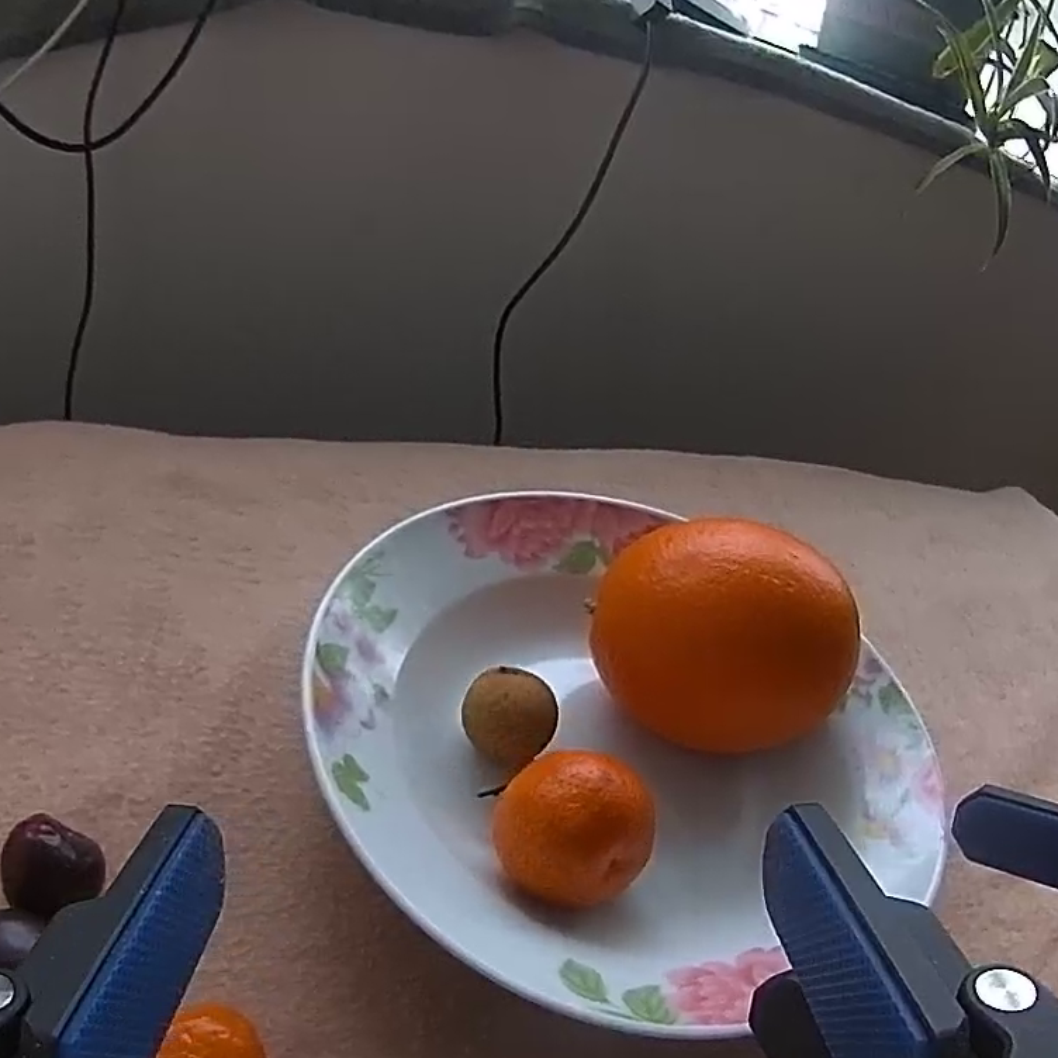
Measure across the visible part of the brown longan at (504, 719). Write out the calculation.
True span ≈ 2.5 cm
Edges: (470, 743), (551, 688)
Span in pixels = √((551 - 470)² + (743 - 688)²) = 98 px
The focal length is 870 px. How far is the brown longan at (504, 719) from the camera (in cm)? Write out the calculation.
Distance = focal length × true span / span in pixels = 870 × 2.5 / 98 = 22.2 cm
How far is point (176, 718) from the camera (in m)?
0.22
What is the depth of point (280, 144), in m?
0.37
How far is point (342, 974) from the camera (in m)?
0.18
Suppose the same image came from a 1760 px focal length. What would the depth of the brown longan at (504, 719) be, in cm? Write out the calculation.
Distance = focal length × true span / span in pixels = 1760 × 2.5 / 98 = 44.9 cm
